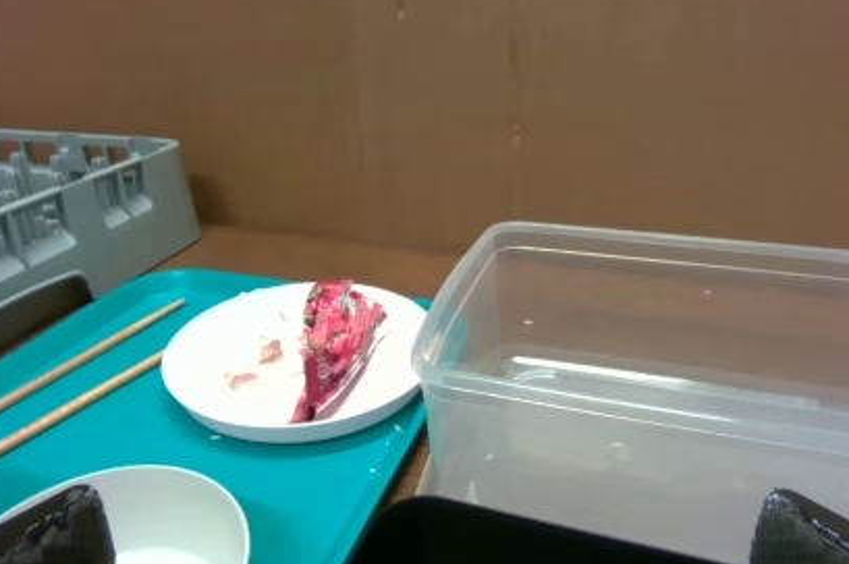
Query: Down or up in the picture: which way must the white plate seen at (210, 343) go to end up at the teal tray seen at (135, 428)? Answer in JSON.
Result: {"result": "down"}
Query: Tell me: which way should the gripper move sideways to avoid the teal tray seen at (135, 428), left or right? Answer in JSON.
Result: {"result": "right"}
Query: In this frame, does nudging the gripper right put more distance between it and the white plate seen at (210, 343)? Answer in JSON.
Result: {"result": true}
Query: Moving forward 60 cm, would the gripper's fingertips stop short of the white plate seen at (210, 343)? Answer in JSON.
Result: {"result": false}
